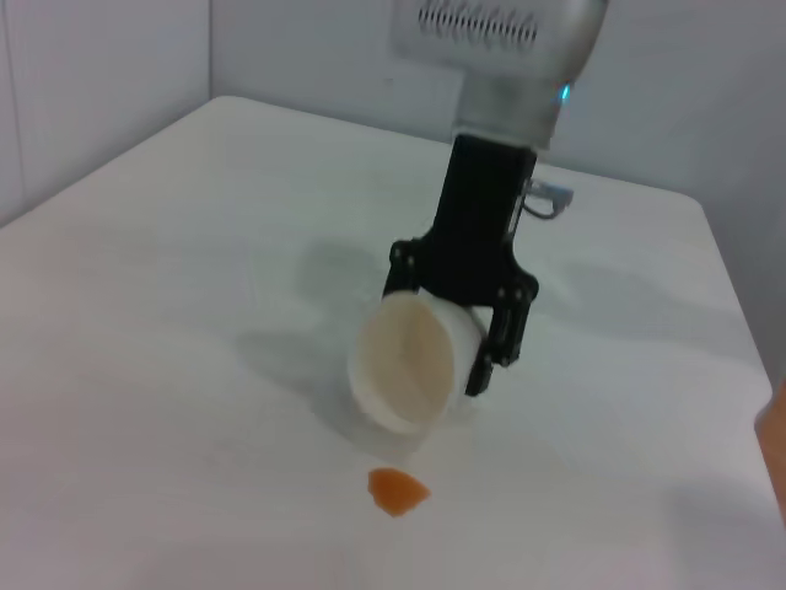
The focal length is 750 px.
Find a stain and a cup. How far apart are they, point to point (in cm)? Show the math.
Stain: pixel (396, 491), depth ≈ 40.7 cm
Cup: pixel (405, 361), depth ≈ 43.5 cm
Gap across the image ≈ 6.8 cm
Depth gap = 43.5 - 40.7 = 2.8 cm
Straight-line distance = √(gap across the image² + depth gap²) = √(6.8² + 2.8²) = 7.4 cm
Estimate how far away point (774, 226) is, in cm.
88.0
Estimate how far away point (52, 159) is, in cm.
63.6
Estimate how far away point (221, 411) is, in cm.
43.9
